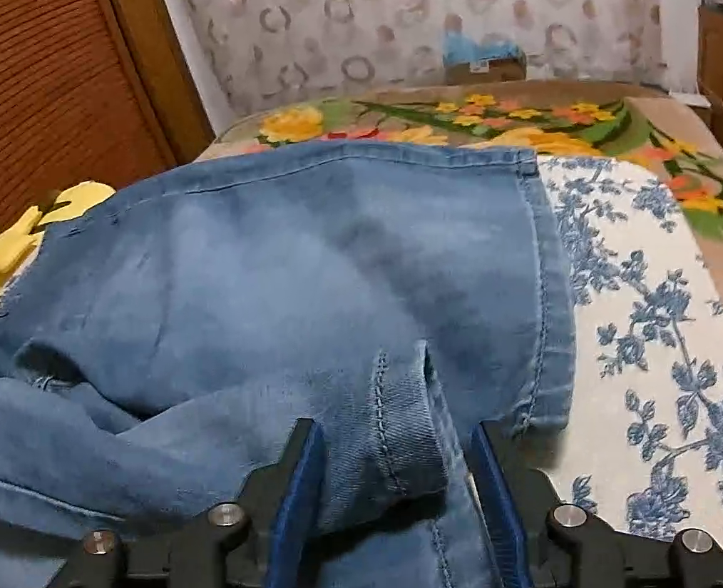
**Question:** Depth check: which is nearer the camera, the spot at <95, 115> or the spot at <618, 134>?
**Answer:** The spot at <618, 134>.

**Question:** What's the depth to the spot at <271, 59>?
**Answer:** 6.4 ft.

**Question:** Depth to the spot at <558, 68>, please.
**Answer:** 5.3 ft.

